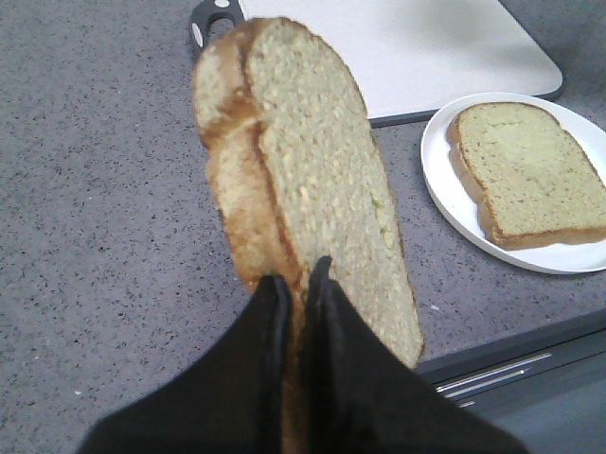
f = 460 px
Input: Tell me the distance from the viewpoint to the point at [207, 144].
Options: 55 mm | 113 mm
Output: 113 mm
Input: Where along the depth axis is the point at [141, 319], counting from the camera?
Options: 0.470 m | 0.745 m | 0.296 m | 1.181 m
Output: 0.296 m
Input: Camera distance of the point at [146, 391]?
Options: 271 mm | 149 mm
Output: 271 mm
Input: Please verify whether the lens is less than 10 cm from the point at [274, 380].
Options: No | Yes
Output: Yes
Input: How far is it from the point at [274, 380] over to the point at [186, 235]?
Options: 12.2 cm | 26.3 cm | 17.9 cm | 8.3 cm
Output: 26.3 cm
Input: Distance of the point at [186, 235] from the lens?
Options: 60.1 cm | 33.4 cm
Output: 33.4 cm
